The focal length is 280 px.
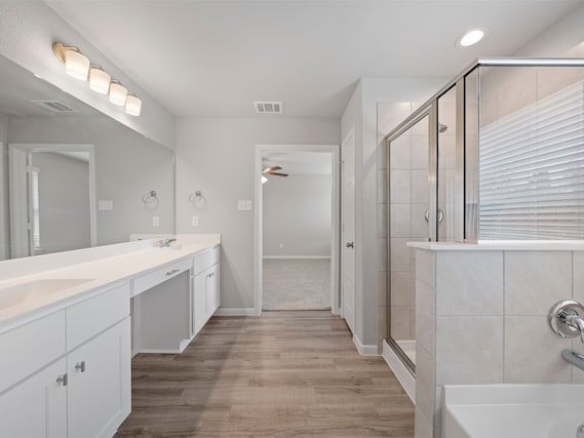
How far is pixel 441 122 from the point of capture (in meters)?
1.61

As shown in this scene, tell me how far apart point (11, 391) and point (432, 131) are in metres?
2.26

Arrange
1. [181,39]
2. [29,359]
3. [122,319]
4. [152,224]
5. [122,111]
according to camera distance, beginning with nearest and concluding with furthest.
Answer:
[29,359] < [122,319] < [181,39] < [122,111] < [152,224]

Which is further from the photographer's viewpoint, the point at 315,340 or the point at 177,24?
the point at 315,340

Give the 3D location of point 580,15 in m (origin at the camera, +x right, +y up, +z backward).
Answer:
(1.63, 1.15, -1.55)

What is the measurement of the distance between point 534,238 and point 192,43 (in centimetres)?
229

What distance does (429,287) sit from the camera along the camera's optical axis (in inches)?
45.8

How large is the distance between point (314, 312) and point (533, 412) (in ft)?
8.13

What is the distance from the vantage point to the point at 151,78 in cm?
240

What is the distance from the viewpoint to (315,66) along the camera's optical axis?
2.18 meters

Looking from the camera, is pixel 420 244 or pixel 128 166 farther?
pixel 128 166

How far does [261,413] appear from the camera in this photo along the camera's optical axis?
1650 millimetres

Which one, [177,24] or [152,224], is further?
[152,224]

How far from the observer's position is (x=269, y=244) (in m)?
7.89

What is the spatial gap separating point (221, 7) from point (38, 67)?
1.05 meters

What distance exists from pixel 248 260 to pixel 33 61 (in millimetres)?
2410

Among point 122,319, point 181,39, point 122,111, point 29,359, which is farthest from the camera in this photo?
point 122,111

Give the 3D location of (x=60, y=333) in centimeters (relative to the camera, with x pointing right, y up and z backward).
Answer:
(-89, -44, -108)

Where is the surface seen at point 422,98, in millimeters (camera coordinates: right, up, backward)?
(1139, 1047, -2403)

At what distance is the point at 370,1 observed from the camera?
1.53 m

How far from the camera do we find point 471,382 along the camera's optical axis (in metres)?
1.13

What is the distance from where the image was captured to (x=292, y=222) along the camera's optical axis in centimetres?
793

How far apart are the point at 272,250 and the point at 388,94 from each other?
237 inches
